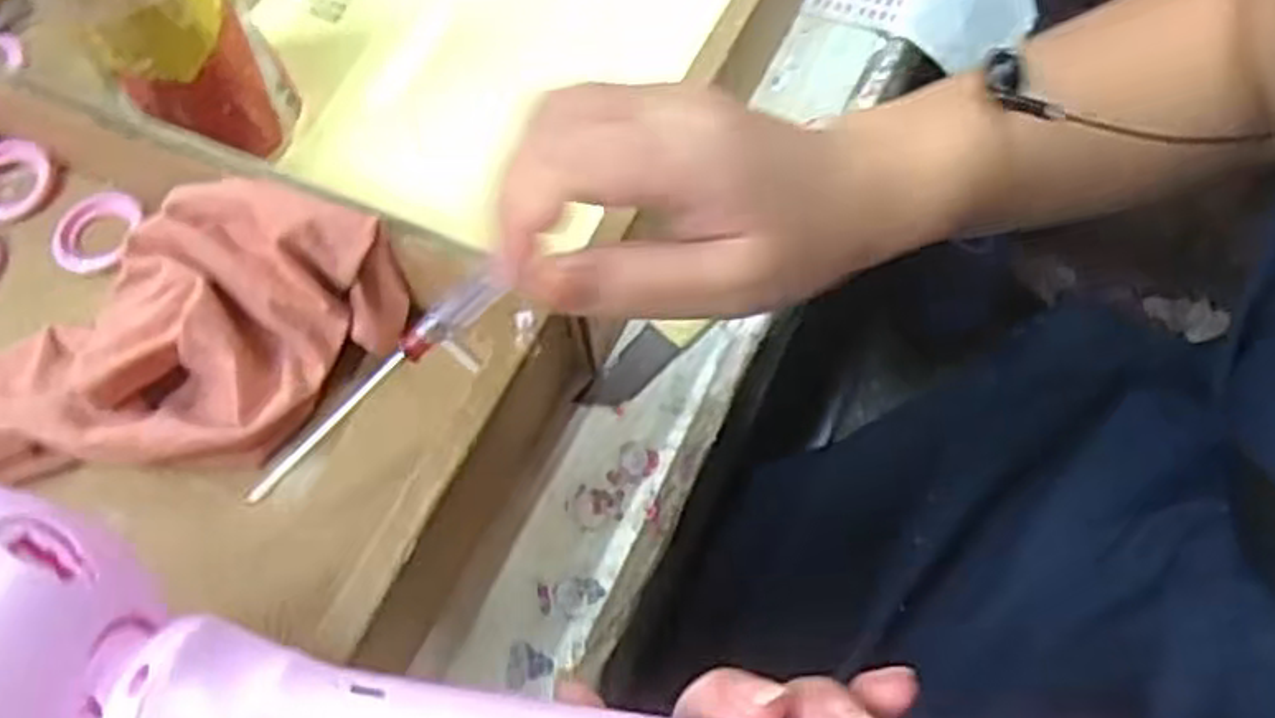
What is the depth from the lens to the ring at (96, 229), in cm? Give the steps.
Edge pixels: (119, 192), (72, 275)
Physical size across the view: about 4.0 cm
Size in the image = sqrt((119 - 72)^2 + (275 - 192)^2) = 95 px
Focal length: about 1050 px
Depth = focal length * physical size / size in the image = 1050 * 4.0 / 95 = 44.2 cm
